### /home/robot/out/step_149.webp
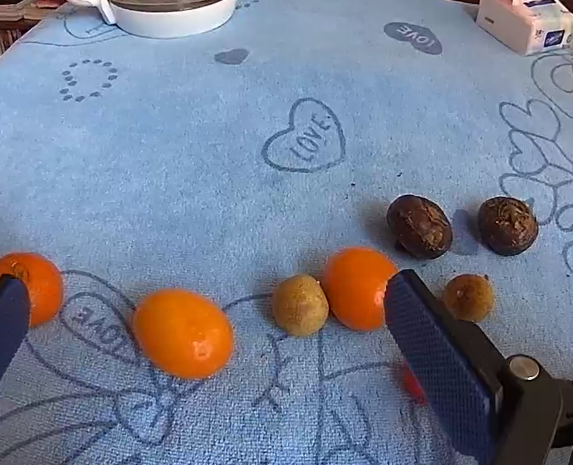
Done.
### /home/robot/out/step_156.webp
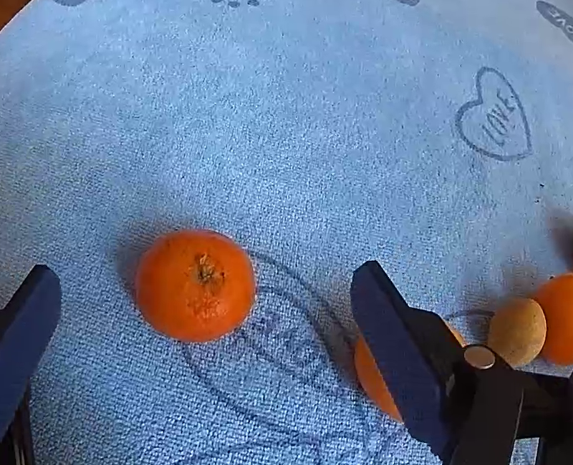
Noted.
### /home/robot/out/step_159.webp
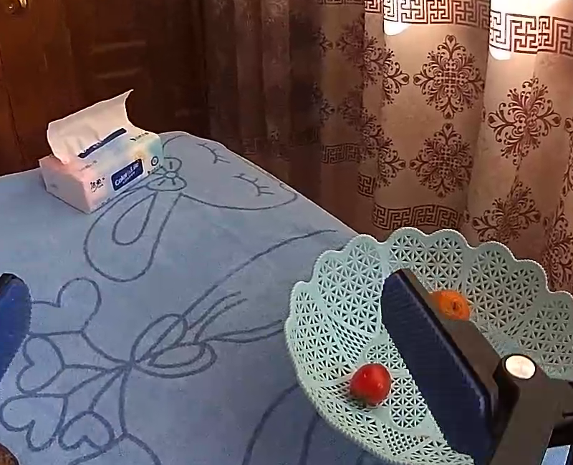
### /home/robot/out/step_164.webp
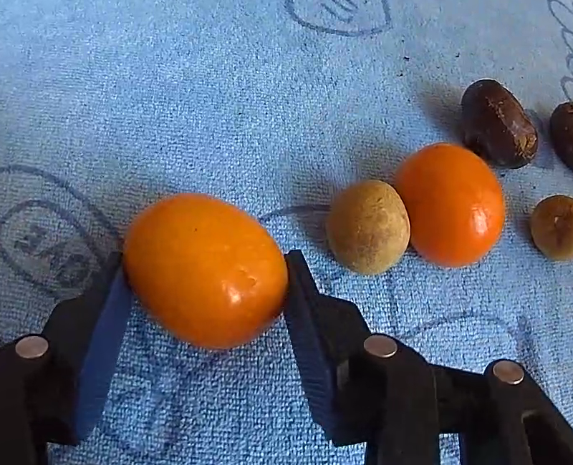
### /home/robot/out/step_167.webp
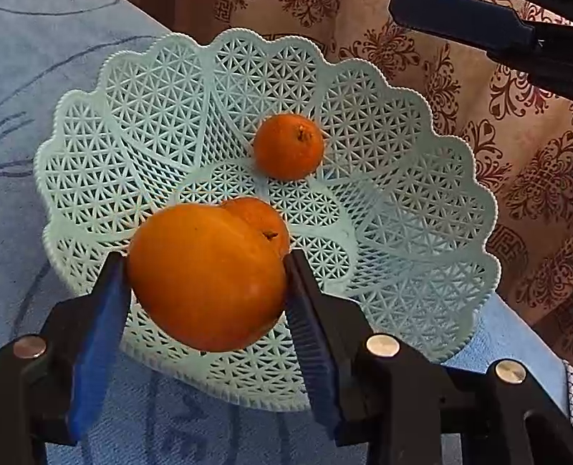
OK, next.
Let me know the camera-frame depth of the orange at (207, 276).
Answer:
Approximately 98 mm.
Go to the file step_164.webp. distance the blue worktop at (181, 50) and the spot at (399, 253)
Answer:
Approximately 116 mm.
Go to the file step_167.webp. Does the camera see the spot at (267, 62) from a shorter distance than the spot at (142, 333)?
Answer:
No.
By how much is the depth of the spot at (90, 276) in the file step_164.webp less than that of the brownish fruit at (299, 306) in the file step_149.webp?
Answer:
77 mm.
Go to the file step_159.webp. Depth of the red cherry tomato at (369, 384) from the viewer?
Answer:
Approximately 266 mm.
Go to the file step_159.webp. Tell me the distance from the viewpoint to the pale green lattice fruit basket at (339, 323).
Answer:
Approximately 319 mm.
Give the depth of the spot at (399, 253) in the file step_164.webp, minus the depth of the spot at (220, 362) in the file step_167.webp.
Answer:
-30 mm.
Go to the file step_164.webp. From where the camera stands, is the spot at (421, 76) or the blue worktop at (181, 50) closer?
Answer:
The blue worktop at (181, 50).
